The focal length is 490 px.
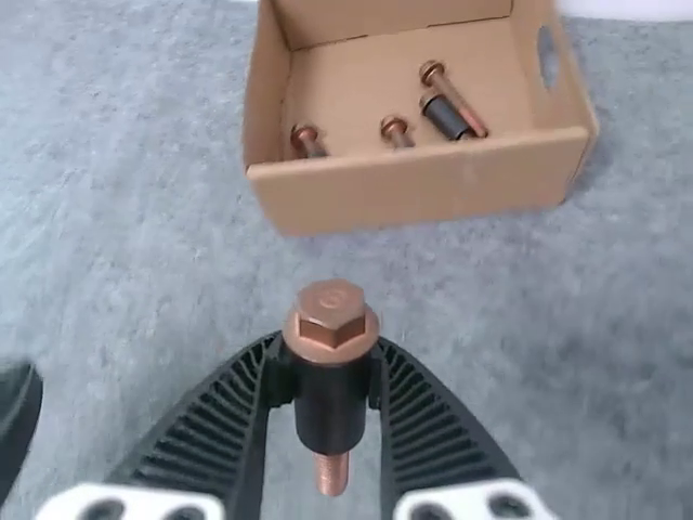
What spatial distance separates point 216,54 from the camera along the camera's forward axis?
42.8 cm

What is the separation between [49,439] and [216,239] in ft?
0.51

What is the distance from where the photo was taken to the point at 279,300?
1.025 feet

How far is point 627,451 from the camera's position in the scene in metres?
0.25

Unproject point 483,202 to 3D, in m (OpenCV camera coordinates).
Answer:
(0.079, -0.036, 0.302)

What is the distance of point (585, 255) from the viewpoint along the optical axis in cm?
29.6

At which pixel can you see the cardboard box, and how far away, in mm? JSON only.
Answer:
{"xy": [423, 184], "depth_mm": 283}

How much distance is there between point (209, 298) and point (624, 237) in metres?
0.26

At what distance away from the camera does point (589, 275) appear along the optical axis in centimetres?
28.9

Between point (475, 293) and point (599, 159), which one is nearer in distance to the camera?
point (475, 293)

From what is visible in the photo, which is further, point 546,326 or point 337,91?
point 337,91

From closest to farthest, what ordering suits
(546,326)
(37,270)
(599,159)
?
(546,326) → (599,159) → (37,270)

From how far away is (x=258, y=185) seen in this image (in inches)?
11.05

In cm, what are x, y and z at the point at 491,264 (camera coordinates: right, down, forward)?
(8.3, 0.3, 30.2)

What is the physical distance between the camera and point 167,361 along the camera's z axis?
0.30 metres

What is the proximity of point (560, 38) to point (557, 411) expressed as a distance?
21.7 cm

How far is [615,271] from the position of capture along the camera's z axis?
28.8 cm

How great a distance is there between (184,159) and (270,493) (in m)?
0.25
